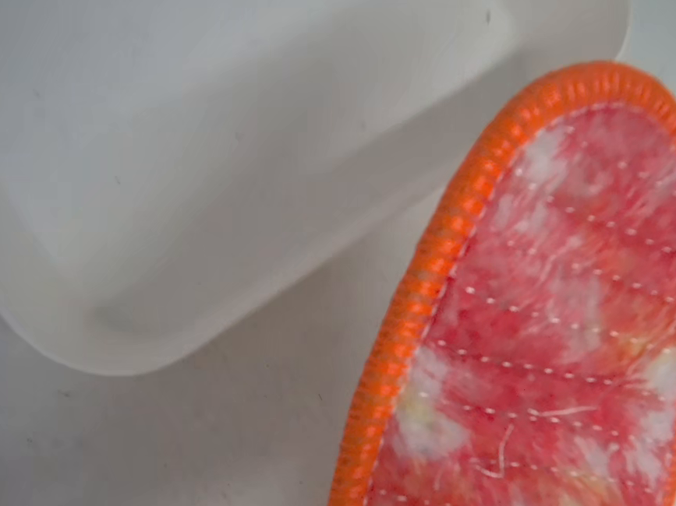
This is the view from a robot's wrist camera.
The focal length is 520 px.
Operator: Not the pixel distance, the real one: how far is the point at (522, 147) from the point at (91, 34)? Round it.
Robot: 5 in
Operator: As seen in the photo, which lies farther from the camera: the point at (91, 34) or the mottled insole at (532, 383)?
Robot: The point at (91, 34)
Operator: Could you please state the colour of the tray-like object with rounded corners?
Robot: The tray-like object is white.
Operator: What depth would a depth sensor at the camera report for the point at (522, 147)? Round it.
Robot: 4 in
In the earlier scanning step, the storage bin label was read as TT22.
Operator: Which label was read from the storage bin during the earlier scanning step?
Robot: TT22
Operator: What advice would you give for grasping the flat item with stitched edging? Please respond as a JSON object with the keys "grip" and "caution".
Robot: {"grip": "Pinch it gently across its thin edge.", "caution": "Avoid snagging the loose threads on its surface."}
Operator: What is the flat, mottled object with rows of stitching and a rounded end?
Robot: A fabric insole, by its appearance.
